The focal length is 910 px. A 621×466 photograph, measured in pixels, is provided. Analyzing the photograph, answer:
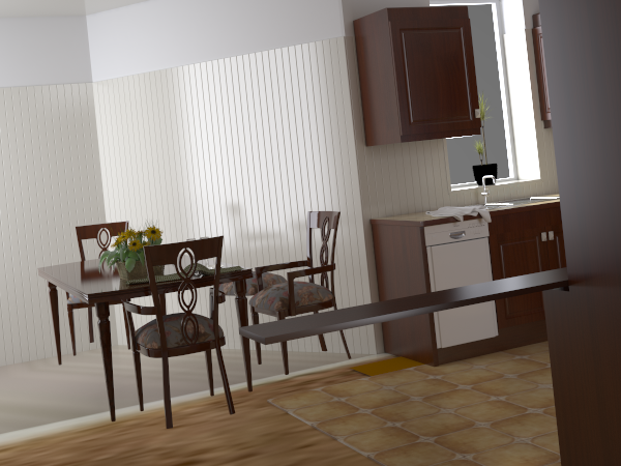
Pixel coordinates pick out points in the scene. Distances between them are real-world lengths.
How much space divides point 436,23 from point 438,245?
1.30 metres

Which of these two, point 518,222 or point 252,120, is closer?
point 518,222

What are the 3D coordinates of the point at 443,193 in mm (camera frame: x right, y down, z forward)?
(850, -255, 5828)

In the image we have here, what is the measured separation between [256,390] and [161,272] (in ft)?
3.50

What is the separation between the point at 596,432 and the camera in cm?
265

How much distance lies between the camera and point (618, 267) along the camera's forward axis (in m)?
2.47

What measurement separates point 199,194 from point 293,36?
4.29ft

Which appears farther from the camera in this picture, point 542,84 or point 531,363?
point 542,84

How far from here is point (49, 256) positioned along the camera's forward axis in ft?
21.9

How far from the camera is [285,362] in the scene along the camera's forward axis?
14.8 feet

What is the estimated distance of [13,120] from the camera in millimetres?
6541

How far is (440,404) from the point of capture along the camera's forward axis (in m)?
4.42

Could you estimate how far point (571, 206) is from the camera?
2603mm

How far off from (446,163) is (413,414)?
2021 mm

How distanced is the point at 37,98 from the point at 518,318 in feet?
12.2

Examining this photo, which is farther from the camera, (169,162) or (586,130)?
(169,162)

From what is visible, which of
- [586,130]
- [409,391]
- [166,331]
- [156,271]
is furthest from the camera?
[409,391]

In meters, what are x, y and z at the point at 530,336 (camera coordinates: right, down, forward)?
(1.29, 0.60, 5.43)

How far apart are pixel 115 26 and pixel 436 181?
103 inches

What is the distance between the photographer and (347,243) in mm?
5683

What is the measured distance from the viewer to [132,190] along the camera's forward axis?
664 cm

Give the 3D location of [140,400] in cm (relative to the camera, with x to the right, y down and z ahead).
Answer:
(-75, 73, 413)

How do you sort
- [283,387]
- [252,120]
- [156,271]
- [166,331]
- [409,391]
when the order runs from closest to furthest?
[166,331] < [156,271] < [409,391] < [283,387] < [252,120]
